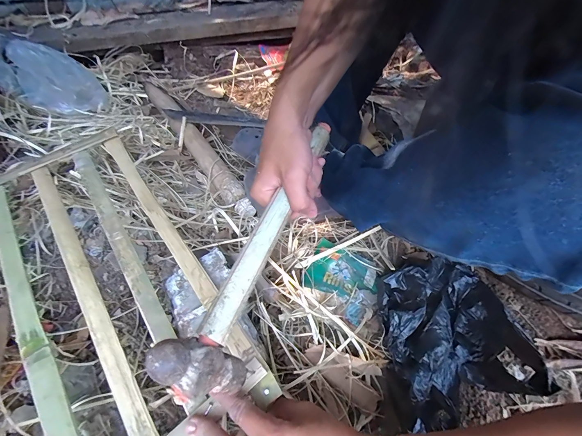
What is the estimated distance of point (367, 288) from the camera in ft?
1.420

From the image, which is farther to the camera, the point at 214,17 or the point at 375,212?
the point at 214,17

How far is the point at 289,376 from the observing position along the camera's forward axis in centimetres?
35.8

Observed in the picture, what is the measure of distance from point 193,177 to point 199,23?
0.546 metres

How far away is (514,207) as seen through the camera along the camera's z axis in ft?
0.515

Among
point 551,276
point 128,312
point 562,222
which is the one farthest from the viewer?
point 128,312

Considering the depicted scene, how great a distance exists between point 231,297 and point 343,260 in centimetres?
27.5

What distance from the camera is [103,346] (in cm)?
30.5

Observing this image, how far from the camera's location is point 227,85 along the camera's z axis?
0.843 m

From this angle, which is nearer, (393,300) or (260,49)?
(393,300)

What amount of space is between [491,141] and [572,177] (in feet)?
0.148

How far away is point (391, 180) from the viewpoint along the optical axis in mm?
253

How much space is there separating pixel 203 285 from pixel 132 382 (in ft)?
0.381

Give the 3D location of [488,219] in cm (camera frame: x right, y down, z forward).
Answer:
(12.0, 0.1, 17.1)

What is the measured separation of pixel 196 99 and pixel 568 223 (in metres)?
0.840

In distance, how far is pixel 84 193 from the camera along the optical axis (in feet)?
1.672

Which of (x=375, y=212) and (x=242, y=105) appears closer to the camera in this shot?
(x=375, y=212)

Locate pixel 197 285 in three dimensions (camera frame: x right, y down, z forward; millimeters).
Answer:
(-114, 83, 344)

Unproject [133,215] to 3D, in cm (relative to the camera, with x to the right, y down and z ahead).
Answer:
(-28.1, -0.5, 50.5)

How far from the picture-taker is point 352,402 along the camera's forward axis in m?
0.327

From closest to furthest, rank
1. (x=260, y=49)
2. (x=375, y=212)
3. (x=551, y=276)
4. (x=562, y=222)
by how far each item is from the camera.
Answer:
(x=562, y=222)
(x=551, y=276)
(x=375, y=212)
(x=260, y=49)

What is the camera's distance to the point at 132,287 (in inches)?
13.28

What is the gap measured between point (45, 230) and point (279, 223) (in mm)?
439
